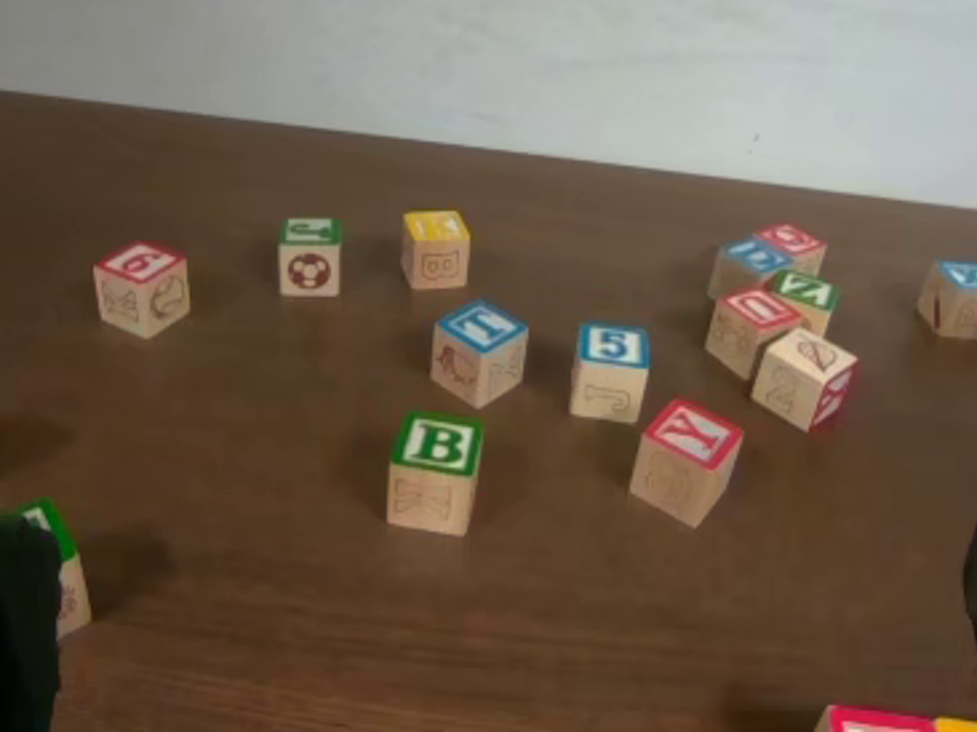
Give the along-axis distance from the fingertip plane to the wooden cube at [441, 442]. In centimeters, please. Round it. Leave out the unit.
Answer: 18
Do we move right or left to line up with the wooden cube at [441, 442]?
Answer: left
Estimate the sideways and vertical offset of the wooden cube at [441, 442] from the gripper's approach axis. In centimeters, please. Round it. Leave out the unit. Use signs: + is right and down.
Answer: [-2, 13]
